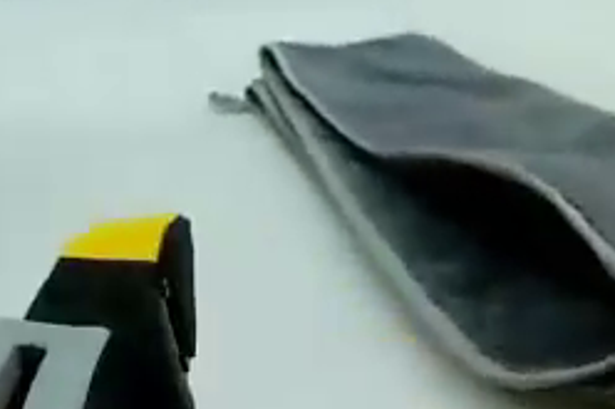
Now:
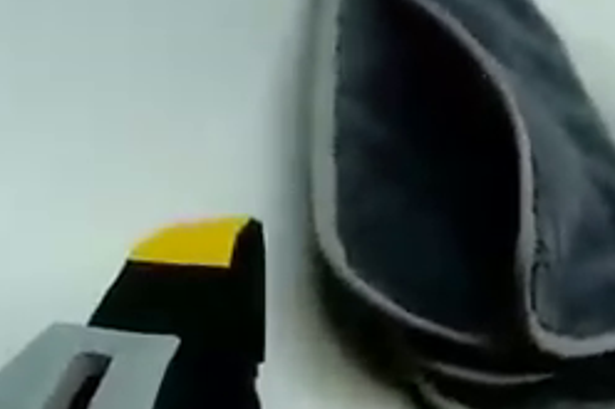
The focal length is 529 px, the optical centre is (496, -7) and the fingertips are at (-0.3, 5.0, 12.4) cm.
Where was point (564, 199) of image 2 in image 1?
out of view
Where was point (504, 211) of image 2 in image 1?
[580, 251]
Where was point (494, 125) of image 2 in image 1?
[525, 199]
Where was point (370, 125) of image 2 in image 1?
[442, 265]
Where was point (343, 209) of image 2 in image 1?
[475, 337]
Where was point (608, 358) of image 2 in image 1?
out of view
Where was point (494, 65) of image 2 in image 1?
[495, 156]
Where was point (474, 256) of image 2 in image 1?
[591, 292]
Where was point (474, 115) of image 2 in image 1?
[506, 201]
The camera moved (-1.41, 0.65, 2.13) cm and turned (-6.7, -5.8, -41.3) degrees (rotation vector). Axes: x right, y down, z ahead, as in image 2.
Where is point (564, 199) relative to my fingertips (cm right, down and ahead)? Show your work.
In image 1: out of view, so can't triangulate
Estimated depth ≈ 16.1 cm
Right of the camera ≈ 2.2 cm
Down from the camera ≈ 6.7 cm
Offset = (right, down, depth) - fingertips = (2.2, 6.7, 16.1) - (-0.3, 5.0, 12.4) = (2.5, 1.7, 3.7) cm
Would closing now pinch that exact spot? no
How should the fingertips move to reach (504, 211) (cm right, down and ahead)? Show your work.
In image 1: (580, 251)
Lens distortion: too large to triangulate
Estimated depth ≈ 14.4 cm
Right of the camera ≈ 0.3 cm
Down from the camera ≈ 6.3 cm
Offset = (right, down, depth) - fingertips = (0.3, 6.3, 14.4) - (-0.3, 5.0, 12.4) = (0.6, 1.3, 2.0) cm
Would closing now pinch that exact spot? no
